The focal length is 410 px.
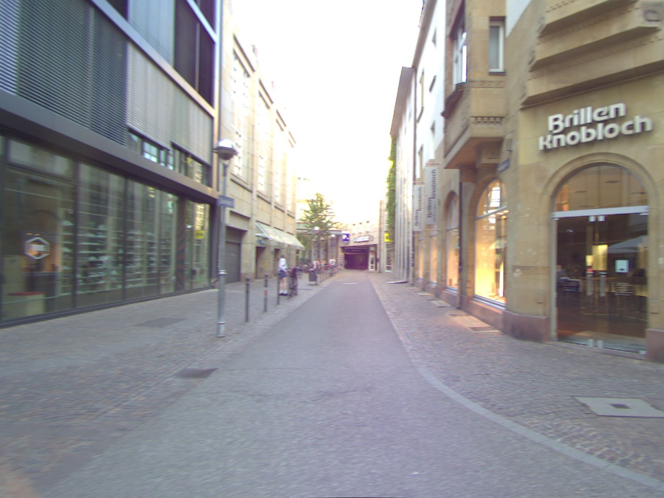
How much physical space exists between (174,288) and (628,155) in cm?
1454

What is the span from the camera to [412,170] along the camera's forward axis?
23.6 metres

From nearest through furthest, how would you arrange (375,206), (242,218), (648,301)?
(648,301)
(242,218)
(375,206)

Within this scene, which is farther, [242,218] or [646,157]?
[242,218]

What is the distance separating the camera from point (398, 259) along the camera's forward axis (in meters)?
32.5

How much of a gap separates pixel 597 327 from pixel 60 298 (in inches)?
551

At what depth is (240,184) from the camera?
79.6 ft

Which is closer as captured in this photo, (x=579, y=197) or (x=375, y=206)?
(x=579, y=197)

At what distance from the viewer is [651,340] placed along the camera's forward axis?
228 inches

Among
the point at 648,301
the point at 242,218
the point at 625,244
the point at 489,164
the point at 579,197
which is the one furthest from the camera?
the point at 242,218

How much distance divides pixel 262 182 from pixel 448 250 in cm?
1816

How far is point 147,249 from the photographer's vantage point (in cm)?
1415

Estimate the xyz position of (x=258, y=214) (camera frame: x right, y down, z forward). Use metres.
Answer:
(-4.97, -2.28, 28.39)

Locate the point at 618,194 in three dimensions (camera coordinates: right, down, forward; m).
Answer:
(7.42, -1.35, 10.07)

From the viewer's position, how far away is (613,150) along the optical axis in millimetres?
6298

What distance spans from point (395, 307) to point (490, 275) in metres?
2.88

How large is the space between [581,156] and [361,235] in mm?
44852

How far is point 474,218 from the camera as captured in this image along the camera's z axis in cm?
1111

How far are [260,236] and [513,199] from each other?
993 inches

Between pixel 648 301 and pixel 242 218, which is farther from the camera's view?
pixel 242 218

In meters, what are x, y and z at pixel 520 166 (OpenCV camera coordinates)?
(3.51, -1.47, 7.39)

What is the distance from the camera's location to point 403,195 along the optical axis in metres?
28.6

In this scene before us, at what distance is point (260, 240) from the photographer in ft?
97.7
